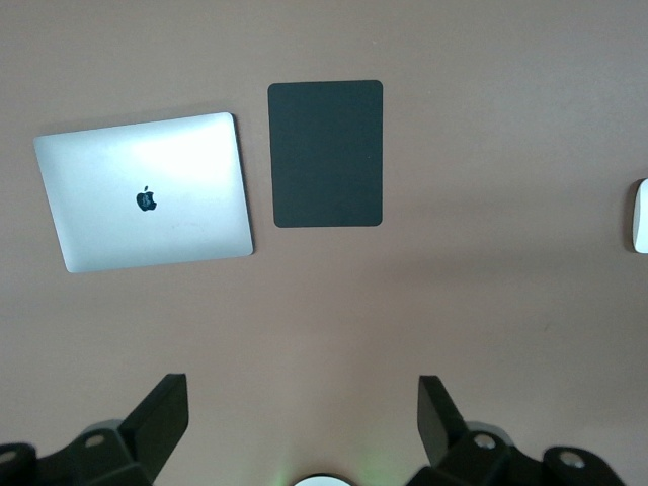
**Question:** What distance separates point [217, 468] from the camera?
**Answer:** 0.702 metres

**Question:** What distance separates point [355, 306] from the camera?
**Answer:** 0.628 metres

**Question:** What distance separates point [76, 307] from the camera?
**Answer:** 0.646 metres

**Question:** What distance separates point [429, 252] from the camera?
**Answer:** 0.606 metres

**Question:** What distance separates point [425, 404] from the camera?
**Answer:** 0.141 metres

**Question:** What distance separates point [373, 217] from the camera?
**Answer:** 0.597 metres

